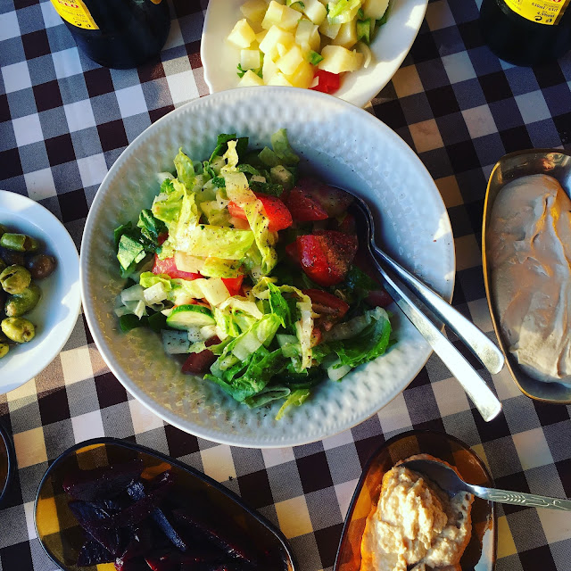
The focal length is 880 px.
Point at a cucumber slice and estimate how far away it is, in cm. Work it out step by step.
Position in the image: (190, 317)
Edge pixels: (167, 318), (211, 315)
Size in pixels = √((211 − 167)² + (318 − 315)²) = 44 px
Actual size ≈ 2.9 cm
Depth = focal length × actual size / size in pixels = 880 × 2.9 / 44 = 58.0 cm
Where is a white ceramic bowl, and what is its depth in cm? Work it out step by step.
Position in the image: (338, 164)
Edge pixels: (148, 405), (378, 121)
Size in pixels = √((378 − 148)² + (405 − 121)²) = 365 px
Actual size ≈ 23.7 cm
Depth = focal length × actual size / size in pixels = 880 × 23.7 / 365 = 57.1 cm
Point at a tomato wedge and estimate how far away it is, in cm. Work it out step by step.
Position in the image: (269, 210)
Edge pixels: (228, 204), (291, 217)
Size in pixels = √((291 − 228)² + (217 − 204)²) = 64 px
Actual size ≈ 4.0 cm
Depth = focal length × actual size / size in pixels = 880 × 4.0 / 64 = 55.0 cm
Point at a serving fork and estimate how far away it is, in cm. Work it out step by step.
Position in the image: (431, 328)
Edge pixels: (345, 191), (500, 409)
Size in pixels = √((500 − 345)² + (409 − 191)²) = 267 px
Actual size ≈ 16.4 cm
Depth = focal length × actual size / size in pixels = 880 × 16.4 / 267 = 54.1 cm
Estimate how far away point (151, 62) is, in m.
0.68
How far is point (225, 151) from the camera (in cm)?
58.1
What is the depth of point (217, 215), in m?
0.56
